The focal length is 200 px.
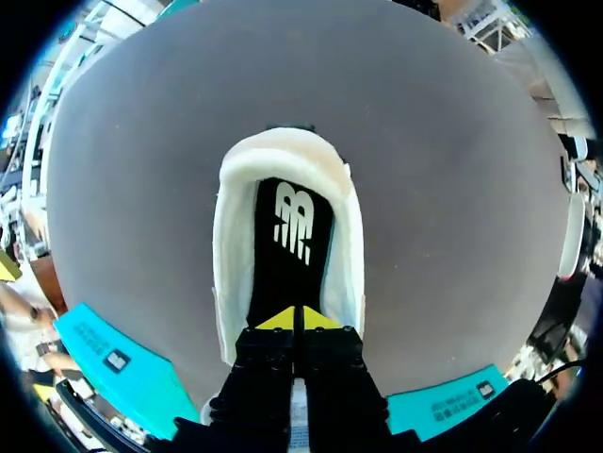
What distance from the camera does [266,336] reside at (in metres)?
0.079

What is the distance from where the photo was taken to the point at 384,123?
16.2cm

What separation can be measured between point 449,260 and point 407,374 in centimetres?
20.5

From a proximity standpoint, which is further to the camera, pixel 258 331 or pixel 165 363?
pixel 165 363

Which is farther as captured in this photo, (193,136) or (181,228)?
(181,228)

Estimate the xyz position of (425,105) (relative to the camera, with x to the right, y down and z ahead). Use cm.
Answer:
(13.7, -13.7, 15.2)

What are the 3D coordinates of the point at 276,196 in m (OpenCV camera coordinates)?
(-0.016, -0.024, 0.140)

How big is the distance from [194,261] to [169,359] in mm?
242

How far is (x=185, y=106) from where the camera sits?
0.547 feet

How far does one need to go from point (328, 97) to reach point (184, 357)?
41.8 centimetres

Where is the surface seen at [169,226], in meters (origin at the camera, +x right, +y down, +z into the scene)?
(-0.152, -0.005, 0.197)

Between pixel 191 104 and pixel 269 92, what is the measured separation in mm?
92

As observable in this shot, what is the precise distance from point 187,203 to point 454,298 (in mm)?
351

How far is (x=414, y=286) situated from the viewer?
19.4 centimetres

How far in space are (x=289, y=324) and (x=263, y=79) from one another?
0.703 feet

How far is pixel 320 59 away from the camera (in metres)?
0.151

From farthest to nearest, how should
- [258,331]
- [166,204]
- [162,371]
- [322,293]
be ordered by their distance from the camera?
[162,371], [166,204], [322,293], [258,331]

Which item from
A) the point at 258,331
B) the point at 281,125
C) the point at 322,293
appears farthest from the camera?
the point at 281,125

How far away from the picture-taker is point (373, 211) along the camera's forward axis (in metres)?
0.181

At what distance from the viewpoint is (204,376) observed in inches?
9.97

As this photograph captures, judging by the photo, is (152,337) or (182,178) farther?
(152,337)

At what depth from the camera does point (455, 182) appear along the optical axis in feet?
0.549

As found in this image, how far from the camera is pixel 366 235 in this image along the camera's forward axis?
0.186 m
